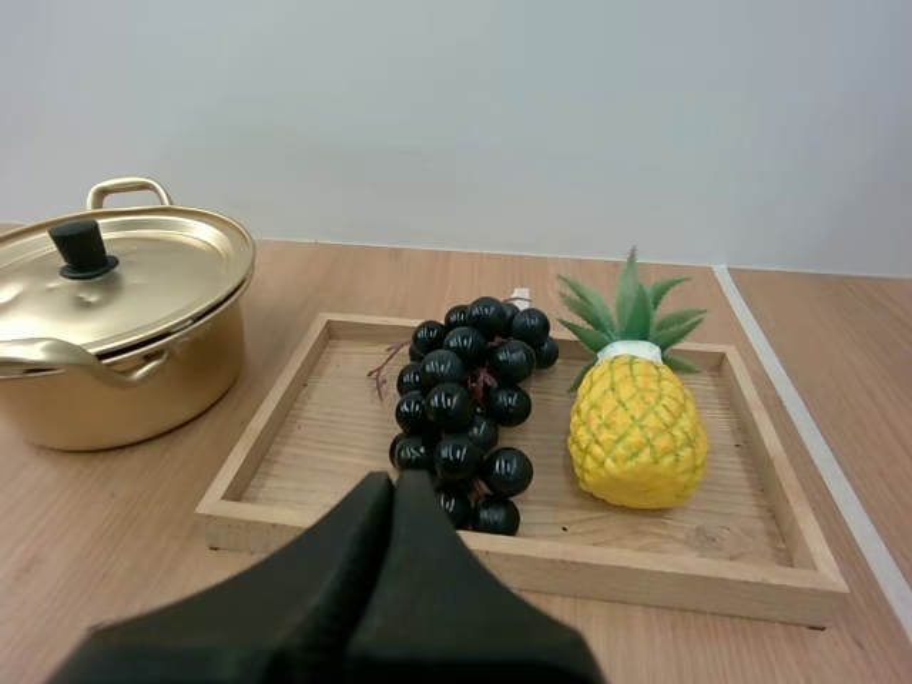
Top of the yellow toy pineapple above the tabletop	7.4 cm
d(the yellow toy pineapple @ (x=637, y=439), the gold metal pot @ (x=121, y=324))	24.4 cm
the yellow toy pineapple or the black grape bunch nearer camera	The yellow toy pineapple
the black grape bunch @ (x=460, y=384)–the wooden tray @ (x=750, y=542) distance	14.6 cm
